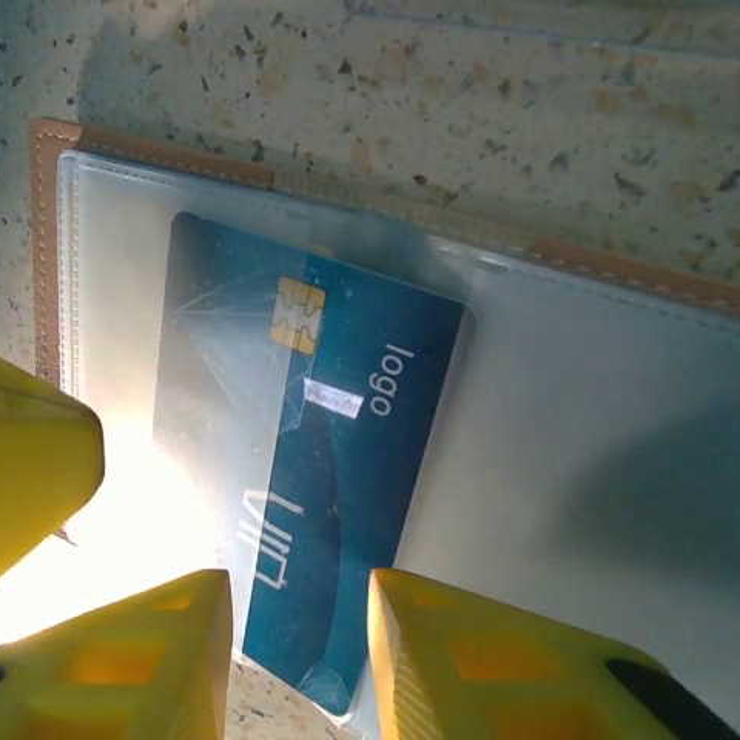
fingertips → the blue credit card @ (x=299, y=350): 4.1 cm
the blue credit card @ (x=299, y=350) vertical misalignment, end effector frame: up by 3.0 cm
